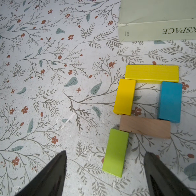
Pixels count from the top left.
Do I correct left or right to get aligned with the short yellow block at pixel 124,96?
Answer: right
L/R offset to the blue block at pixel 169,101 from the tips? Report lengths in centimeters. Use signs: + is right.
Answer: +10.1
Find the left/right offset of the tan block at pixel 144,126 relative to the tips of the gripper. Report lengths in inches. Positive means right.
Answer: +2.3
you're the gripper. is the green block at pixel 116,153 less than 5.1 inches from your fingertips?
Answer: yes
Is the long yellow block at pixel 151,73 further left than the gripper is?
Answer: no
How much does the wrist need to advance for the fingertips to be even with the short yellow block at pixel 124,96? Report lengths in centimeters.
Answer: 11.1
